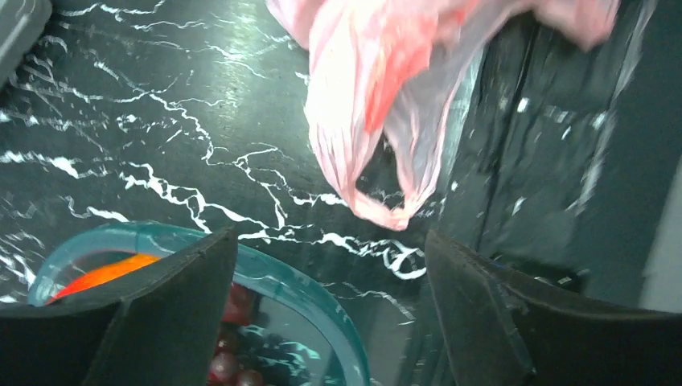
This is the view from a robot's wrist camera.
If the camera had to face away from the gray case seen at (20, 32), which way would it rotate, right or left?
Answer: right
Which way, left or right, is the wrong direction to pan the camera to centre the gray case seen at (20, 32)?
Answer: right
